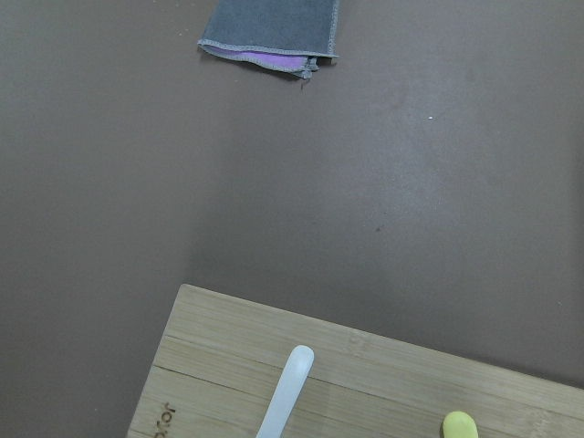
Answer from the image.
What's the distance to the point at (427, 244) from the camera position in cm? Tell me briefly. Answer: Estimated at 35.3 centimeters.
What's the distance to the point at (358, 264) from the camera position in cm? Tell me briefly. Answer: Estimated at 34.9 centimeters.
What's the distance to the point at (266, 46) from the camera position in cm? Tell me briefly. Answer: Estimated at 41.7 centimeters.
What's the distance to the point at (499, 190) from the camera position in cm? Tell me briefly. Answer: Estimated at 36.7 centimeters.
What's the distance to the point at (161, 25) from the camera position in cm? Tell me briefly. Answer: Estimated at 44.2 centimeters.
